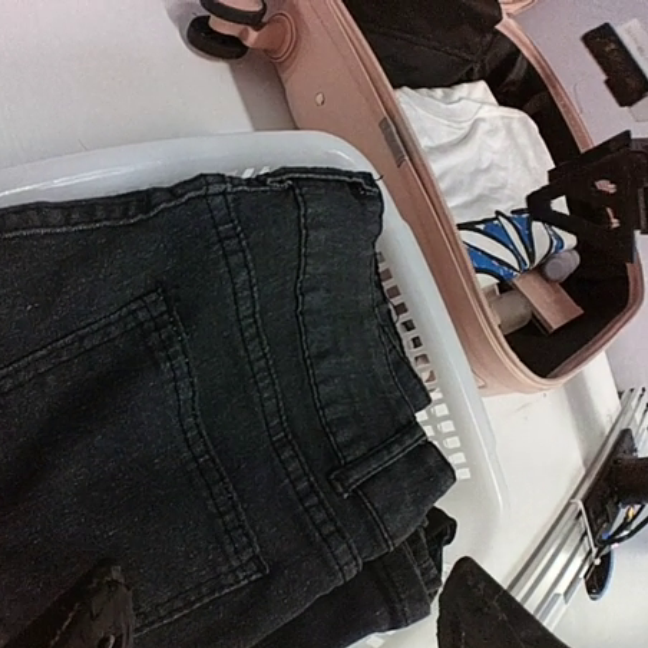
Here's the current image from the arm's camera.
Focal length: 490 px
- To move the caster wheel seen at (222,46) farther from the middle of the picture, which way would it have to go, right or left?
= left
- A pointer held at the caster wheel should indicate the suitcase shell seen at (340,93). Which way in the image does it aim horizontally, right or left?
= right
